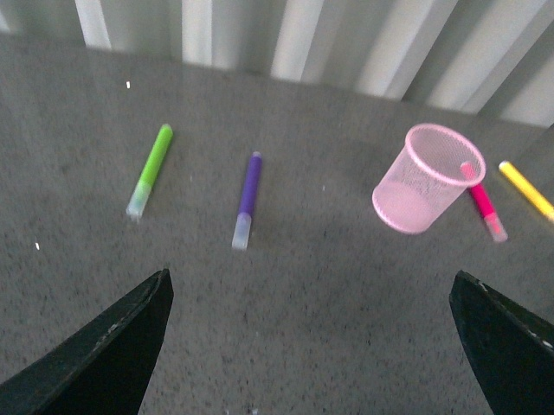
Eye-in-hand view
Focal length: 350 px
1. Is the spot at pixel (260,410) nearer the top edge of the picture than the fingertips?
no
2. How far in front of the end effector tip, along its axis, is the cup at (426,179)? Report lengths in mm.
240 millimeters
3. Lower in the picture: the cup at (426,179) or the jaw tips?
the jaw tips
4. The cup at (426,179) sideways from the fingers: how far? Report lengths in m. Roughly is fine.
right by 0.14 meters
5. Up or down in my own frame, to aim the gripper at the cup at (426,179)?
down
